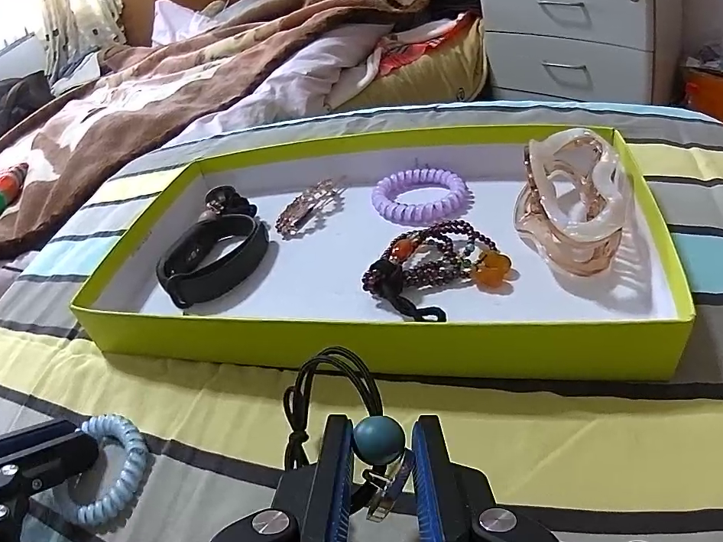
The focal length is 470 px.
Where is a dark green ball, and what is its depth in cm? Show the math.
Position in the image: (379, 439)
Opposite edges: (379, 415), (379, 464)
Size in the image = 464 − 415 = 49 px
Physical size ≈ 1.2 cm
Distance = focal length × physical size / size in the image = 470 × 1.2 / 49 = 11.5 cm
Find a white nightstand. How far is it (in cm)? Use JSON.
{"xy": [570, 29], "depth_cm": 76.7}
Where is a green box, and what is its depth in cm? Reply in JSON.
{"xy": [506, 349], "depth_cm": 15.5}
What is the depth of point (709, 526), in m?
0.111
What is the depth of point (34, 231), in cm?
50.5
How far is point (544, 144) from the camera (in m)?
0.214
